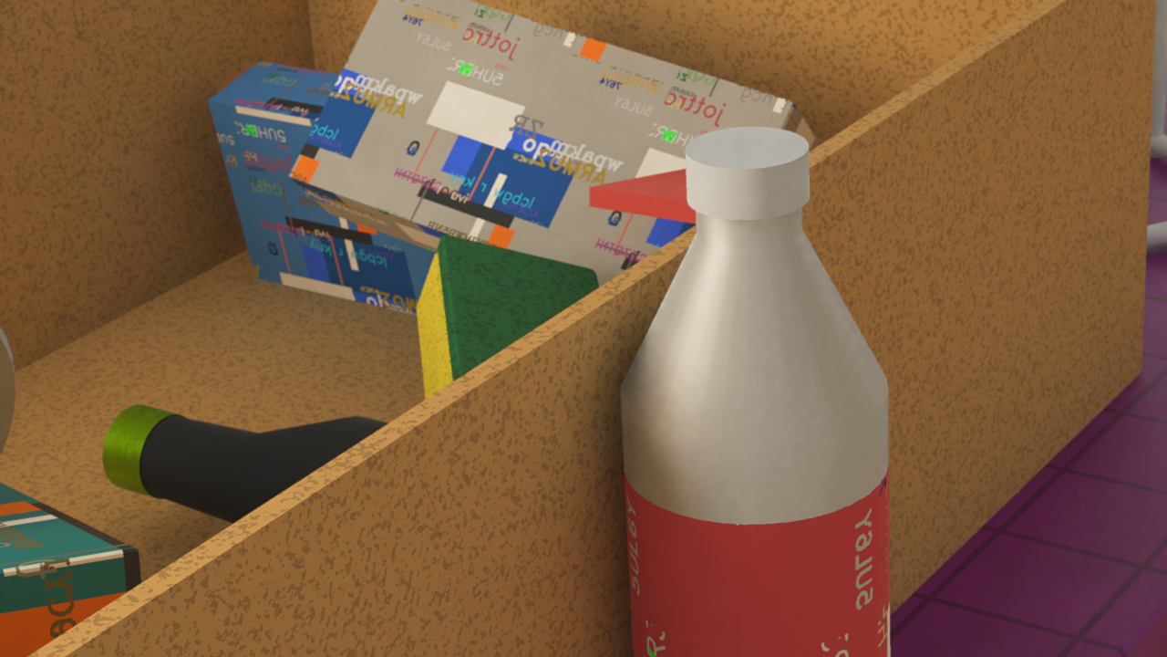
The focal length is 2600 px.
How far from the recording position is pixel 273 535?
1.831 feet

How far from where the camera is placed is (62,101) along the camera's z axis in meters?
1.04

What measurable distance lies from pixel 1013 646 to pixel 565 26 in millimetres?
375

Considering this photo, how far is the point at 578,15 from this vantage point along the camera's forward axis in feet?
3.53

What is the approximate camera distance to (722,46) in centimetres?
104.1

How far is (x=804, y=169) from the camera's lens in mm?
626

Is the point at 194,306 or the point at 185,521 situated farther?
the point at 194,306

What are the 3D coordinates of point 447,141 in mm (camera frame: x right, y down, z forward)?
(-50, -69, 959)

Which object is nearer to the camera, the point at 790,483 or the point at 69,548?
the point at 790,483

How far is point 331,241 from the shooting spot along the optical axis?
3.543ft

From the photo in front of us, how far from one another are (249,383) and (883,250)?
32.8 centimetres

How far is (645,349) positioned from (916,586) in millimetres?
238

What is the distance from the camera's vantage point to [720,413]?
62.8 cm

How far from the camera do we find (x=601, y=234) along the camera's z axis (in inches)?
36.36

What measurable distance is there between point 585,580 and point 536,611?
22 millimetres

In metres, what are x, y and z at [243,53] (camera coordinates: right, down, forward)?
(-0.147, -0.119, 1.126)

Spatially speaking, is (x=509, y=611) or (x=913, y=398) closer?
(x=509, y=611)
